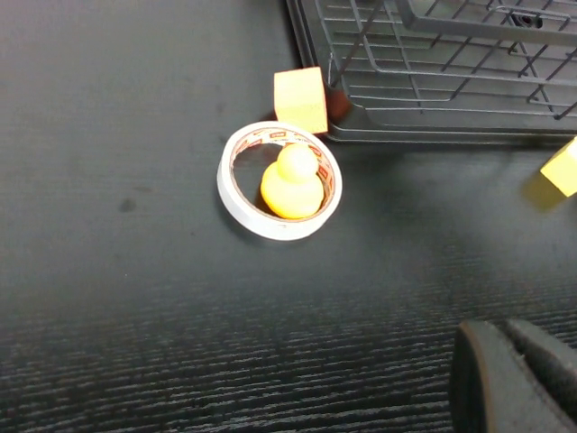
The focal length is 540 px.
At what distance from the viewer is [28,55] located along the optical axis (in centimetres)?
41.4

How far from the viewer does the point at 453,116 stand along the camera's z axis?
1.594ft

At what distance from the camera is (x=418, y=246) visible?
0.435m

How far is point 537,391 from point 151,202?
331 millimetres

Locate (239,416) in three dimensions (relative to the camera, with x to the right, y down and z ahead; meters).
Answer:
(-0.027, 0.116, 0.331)

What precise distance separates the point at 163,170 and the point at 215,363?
0.147m

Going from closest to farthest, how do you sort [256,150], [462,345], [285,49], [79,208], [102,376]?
[462,345], [102,376], [79,208], [256,150], [285,49]

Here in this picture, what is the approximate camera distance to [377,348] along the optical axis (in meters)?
0.380

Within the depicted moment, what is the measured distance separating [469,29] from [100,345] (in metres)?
0.313

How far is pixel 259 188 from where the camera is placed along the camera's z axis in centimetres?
41.8

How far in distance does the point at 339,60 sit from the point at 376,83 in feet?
0.125

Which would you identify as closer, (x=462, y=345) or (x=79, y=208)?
(x=462, y=345)

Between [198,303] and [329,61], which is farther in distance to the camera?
[329,61]

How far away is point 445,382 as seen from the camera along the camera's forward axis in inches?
15.07

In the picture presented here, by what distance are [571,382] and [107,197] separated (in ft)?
1.106

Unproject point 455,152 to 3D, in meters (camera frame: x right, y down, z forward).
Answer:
(0.157, -0.066, 0.502)

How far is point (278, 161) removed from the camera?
0.403 meters

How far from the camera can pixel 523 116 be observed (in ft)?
1.691

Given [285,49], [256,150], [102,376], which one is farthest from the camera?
[285,49]

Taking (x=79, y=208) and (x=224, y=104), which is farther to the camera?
(x=224, y=104)

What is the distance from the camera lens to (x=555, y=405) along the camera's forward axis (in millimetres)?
79

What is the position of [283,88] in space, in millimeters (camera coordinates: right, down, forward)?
(-1, -108, 435)

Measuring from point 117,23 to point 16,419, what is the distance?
31.7cm
